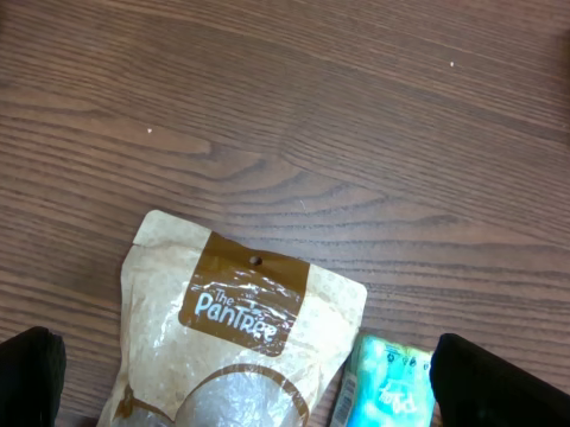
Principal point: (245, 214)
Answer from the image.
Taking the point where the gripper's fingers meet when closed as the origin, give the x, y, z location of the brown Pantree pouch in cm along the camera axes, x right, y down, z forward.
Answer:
[-0.1, 2.7, 13.4]
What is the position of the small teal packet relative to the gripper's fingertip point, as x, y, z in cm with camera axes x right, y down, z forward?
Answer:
[8.6, 7.7, 13.4]
